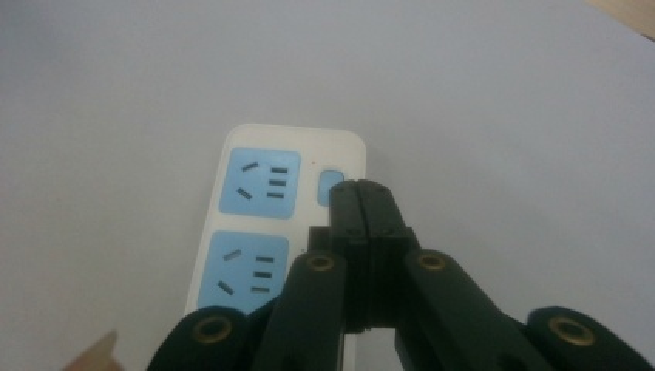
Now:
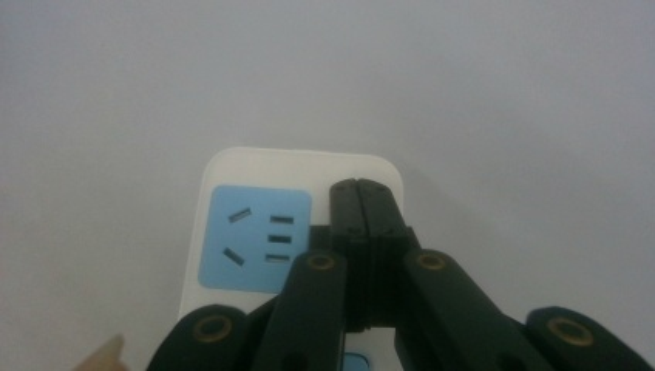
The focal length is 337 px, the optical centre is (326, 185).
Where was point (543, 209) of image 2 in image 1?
[473, 187]
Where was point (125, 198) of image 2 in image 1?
[158, 165]
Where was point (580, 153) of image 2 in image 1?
[502, 149]
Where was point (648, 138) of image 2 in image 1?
[550, 141]
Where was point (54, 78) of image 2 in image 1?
[108, 77]
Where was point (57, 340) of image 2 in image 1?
[98, 267]
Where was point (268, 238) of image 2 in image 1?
[269, 182]
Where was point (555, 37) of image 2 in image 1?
[486, 69]
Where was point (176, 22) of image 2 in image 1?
[204, 42]
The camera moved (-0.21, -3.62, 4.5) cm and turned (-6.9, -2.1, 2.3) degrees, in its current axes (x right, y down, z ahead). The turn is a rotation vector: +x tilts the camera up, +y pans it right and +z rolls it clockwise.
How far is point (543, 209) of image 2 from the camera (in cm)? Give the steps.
Same point in image 1: (473, 187)
Lens distortion: small
Without the rotation = (473, 187) rotated by (6.9, 2.1, -2.3) degrees = (488, 140)
Shift in y = 140 - 209 = -69 px
Pixels from centre = 140 - 185 = -45 px
Depth = (focal length * move down - pixels from centre * move ahead) / shift = (337 * (-3.62) - (-45) * 4.5) / (-69) = (-1219.94 - (-202.5)) / (-69) = -1017.44 / (-69) = 14.7 cm
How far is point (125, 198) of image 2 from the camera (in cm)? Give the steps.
Same point in image 1: (158, 165)
Lens distortion: small
Without the rotation = (158, 165) rotated by (6.9, 2.1, -2.3) degrees = (170, 131)
Shift in y = 131 - 198 = -67 px
Pixels from centre = 131 - 185 = -54 px
Depth = (focal length * move down - pixels from centre * move ahead) / shift = (337 * (-3.62) - (-54) * 4.5) / (-67) = (-1219.94 - (-243)) / (-67) = -976.94 / (-67) = 14.6 cm
